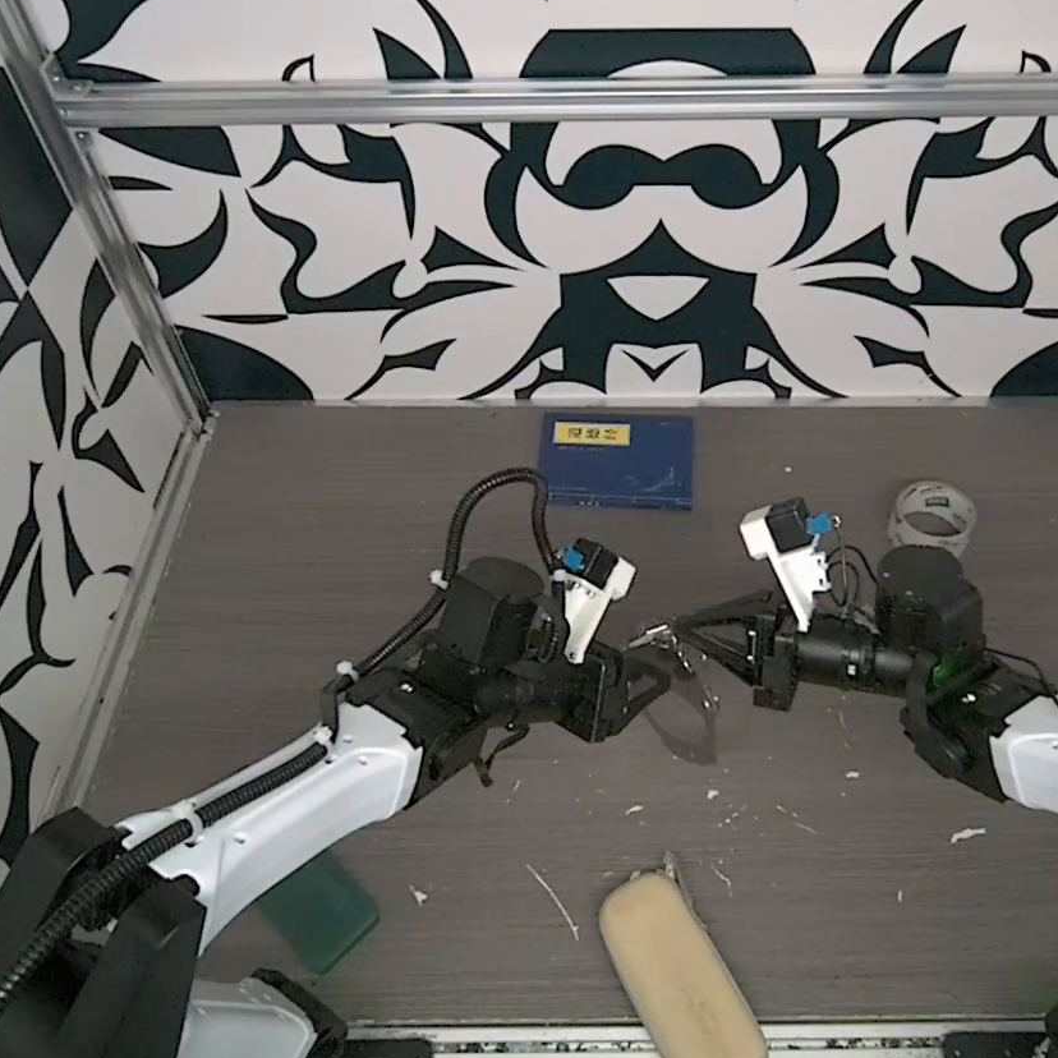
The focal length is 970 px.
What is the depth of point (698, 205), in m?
1.063
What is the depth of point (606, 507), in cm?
112.7
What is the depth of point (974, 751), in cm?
63.5
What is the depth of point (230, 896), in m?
0.482
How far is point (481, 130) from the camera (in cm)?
99.2
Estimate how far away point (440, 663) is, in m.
0.667
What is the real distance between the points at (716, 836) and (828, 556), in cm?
32.2
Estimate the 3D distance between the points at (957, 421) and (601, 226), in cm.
51.8
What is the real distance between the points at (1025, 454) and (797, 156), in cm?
48.4
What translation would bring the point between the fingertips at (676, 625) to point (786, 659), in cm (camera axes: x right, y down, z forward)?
7.4, 1.5, -7.8
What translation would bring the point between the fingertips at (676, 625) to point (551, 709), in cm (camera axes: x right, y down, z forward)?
-9.7, 5.8, -4.3
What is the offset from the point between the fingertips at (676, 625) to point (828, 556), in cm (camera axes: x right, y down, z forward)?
11.0, -5.8, -5.4
